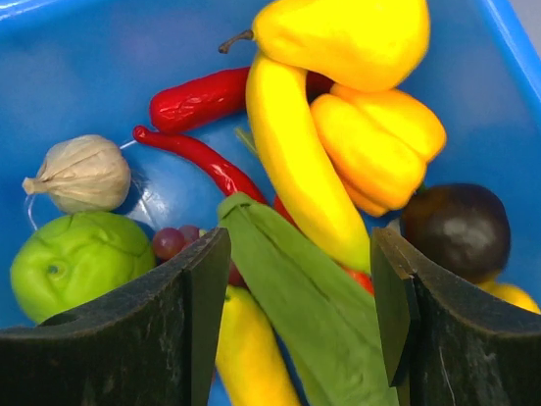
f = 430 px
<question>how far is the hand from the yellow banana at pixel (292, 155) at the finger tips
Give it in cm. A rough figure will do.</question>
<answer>Approx. 8 cm.</answer>
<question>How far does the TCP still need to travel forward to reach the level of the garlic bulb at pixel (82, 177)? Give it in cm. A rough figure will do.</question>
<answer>Approx. 7 cm.</answer>
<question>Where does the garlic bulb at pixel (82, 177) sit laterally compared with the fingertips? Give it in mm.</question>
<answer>Left 121 mm.</answer>
